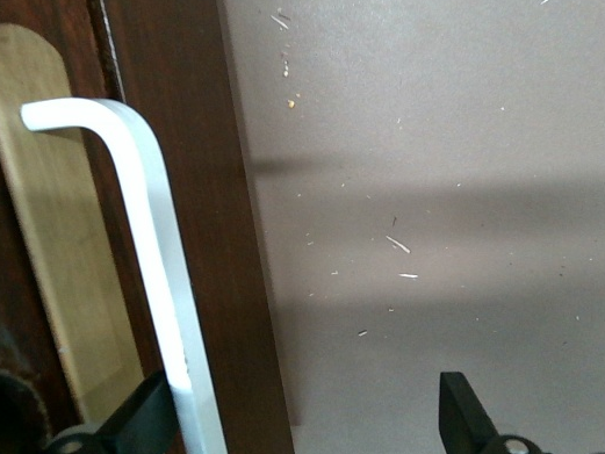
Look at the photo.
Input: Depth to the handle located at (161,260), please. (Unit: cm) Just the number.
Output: 12.5
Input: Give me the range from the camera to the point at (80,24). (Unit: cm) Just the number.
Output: 14.9
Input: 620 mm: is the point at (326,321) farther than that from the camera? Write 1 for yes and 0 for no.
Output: 0
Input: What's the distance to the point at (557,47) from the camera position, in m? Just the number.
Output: 0.217
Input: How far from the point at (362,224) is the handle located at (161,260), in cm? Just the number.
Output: 16.1
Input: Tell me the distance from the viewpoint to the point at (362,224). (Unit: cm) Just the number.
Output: 26.7
